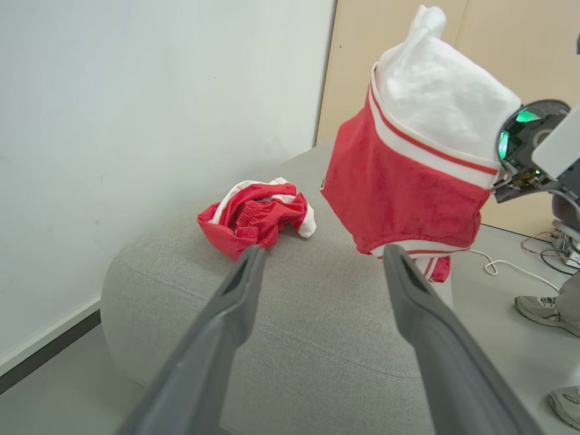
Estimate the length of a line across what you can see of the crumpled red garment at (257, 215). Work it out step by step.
Actual size ~ 17.3 cm
Edge pixels: (203, 232), (306, 200)
Apparent size = sqrt((306 - 203)**2 + (232 - 200)**2) = 108 px
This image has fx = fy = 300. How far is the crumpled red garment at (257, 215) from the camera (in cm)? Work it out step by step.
Distance = focal length * actual size / apparent size = 300 * 17.3 / 108 = 48.1 cm
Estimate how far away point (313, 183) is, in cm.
72.1
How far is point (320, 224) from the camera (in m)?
0.55
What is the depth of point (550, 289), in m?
1.17
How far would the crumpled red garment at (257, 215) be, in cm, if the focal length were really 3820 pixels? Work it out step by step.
Distance = focal length * actual size / apparent size = 3820 * 17.3 / 108 = 611.9 cm
